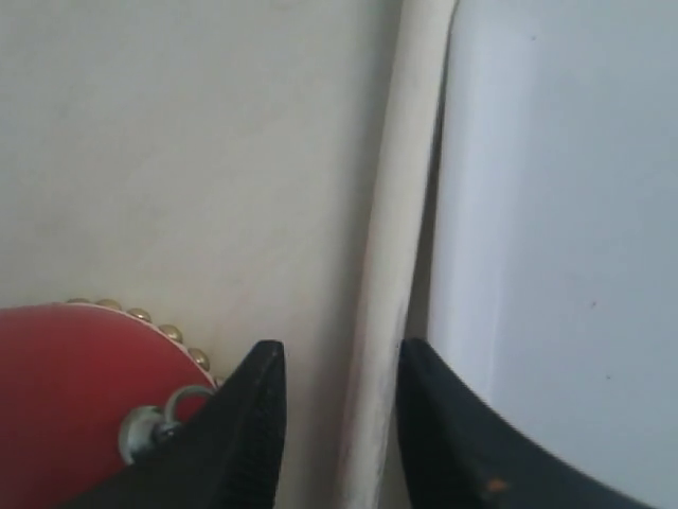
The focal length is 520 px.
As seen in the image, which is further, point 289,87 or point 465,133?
point 289,87

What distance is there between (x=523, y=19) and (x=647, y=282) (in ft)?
0.234

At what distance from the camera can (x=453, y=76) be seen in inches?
5.04

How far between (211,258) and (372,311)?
62 mm

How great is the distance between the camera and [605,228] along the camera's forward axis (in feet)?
0.431

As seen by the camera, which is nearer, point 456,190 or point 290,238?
point 456,190

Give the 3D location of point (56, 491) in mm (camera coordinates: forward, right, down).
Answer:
(112, -60, 55)

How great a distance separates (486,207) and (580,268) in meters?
0.028

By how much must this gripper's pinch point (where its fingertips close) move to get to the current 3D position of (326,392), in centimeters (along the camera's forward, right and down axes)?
(5.0, -0.5, 1.8)

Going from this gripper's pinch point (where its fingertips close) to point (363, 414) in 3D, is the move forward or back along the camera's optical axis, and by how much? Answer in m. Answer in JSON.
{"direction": "forward", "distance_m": 0.021}

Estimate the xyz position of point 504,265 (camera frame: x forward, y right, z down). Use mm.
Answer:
(140, 45, 8)

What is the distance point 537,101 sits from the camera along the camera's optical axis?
0.425 feet

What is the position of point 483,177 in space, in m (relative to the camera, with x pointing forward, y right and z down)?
(0.133, 0.037, -0.014)

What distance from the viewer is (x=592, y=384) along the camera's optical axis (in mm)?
140

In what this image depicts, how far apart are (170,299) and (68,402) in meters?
0.057

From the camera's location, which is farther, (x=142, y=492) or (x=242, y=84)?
(x=242, y=84)

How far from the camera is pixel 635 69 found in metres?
0.122

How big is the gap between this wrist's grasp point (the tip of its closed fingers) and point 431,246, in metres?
0.046

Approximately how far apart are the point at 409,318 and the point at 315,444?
58 millimetres

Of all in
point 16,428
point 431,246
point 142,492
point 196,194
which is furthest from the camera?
point 196,194

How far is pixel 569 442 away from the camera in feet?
0.478

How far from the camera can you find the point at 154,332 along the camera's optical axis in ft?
0.568

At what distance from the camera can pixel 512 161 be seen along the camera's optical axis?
0.134 meters

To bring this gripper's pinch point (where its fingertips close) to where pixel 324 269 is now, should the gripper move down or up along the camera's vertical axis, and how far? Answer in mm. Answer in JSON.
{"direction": "up", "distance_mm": 23}

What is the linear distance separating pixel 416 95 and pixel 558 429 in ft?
0.325

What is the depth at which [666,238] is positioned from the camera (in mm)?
128

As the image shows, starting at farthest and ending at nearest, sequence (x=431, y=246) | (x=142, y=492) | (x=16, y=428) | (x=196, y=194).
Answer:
(x=196, y=194) > (x=431, y=246) > (x=16, y=428) > (x=142, y=492)
